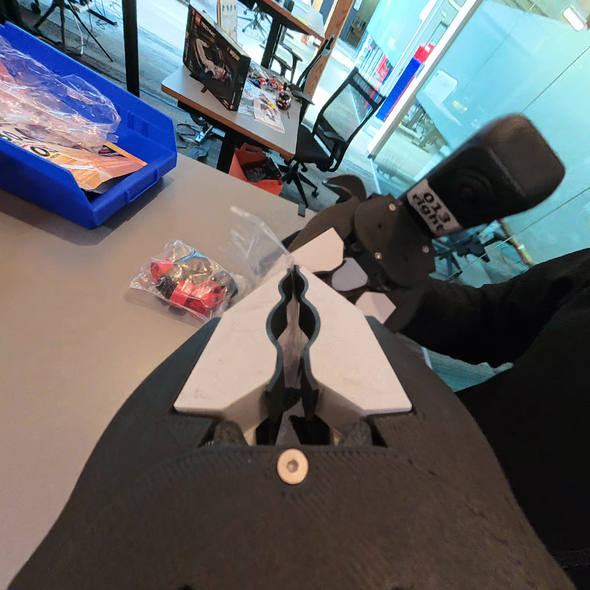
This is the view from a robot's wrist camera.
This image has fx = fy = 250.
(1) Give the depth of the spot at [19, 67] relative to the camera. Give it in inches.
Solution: approximately 12.7 inches
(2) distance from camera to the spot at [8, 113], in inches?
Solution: approximately 12.2 inches
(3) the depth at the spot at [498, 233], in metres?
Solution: approximately 2.526 metres
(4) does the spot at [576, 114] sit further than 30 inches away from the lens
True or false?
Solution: true
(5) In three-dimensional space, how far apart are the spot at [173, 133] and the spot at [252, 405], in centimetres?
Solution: approximately 50.6 centimetres
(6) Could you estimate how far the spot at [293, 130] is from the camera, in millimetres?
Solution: approximately 1681 millimetres
